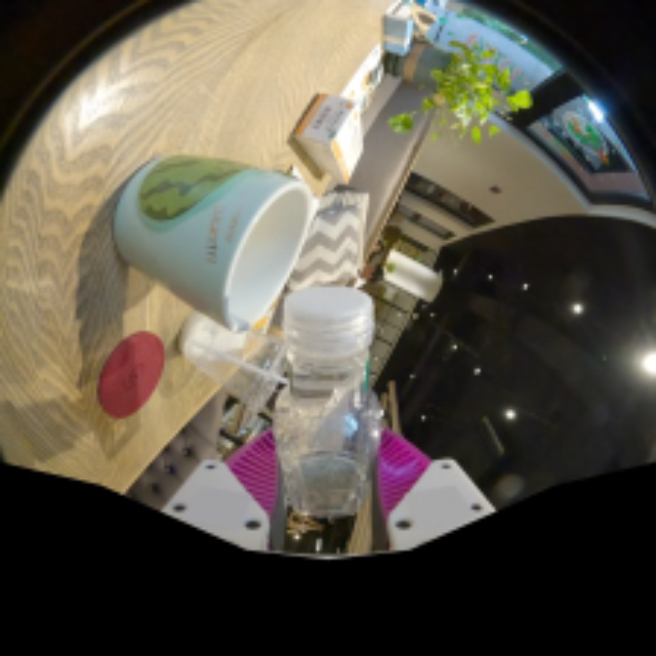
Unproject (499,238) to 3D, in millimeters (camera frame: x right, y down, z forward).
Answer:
(2889, -1498, 3418)

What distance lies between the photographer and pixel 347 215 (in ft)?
3.638

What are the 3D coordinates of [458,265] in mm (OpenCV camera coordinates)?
(2955, -1417, 5182)

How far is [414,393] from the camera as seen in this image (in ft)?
16.711

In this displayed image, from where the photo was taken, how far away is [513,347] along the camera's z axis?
109.77 inches

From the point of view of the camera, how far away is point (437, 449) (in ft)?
11.283

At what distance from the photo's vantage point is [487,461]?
2320 millimetres

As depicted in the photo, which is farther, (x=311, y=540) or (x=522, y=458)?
(x=311, y=540)

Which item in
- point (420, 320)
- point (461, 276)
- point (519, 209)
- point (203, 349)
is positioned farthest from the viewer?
point (420, 320)

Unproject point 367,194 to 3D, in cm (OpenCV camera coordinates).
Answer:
(20.6, -69.8, 121.3)

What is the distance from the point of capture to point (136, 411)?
0.190 m

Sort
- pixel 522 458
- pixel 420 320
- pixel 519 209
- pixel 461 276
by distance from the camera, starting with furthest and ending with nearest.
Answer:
pixel 420 320, pixel 461 276, pixel 519 209, pixel 522 458

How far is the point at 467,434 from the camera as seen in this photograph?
2.976 metres

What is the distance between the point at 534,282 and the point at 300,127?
147.90 inches

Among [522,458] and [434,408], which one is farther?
[434,408]

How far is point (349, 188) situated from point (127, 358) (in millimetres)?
1335

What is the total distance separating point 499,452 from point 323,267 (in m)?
2.864

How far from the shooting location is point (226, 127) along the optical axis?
0.449 feet

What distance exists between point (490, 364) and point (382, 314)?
3.544 metres

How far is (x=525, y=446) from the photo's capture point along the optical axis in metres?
1.852

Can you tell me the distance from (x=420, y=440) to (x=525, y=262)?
11.341 ft

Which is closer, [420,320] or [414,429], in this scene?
[414,429]

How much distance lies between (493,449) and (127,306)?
3.415m
